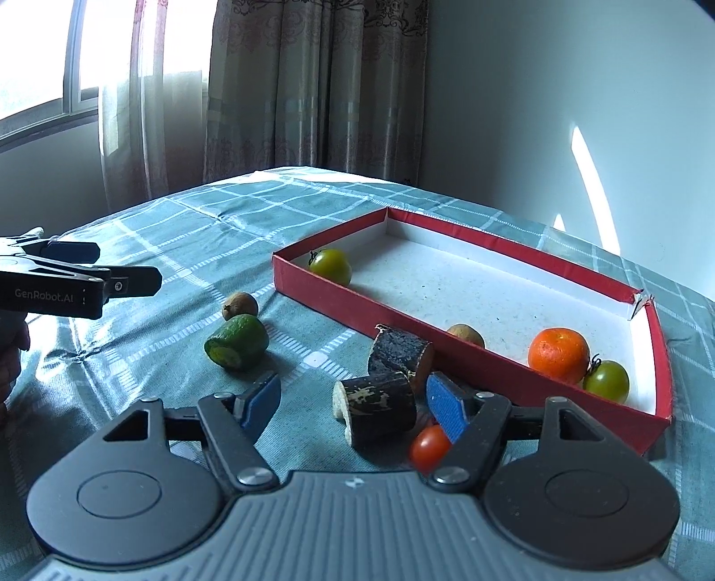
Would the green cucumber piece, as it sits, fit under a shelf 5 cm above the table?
yes
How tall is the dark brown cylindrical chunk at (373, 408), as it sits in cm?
approx. 3.2 cm
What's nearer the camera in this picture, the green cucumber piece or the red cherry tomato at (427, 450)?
the red cherry tomato
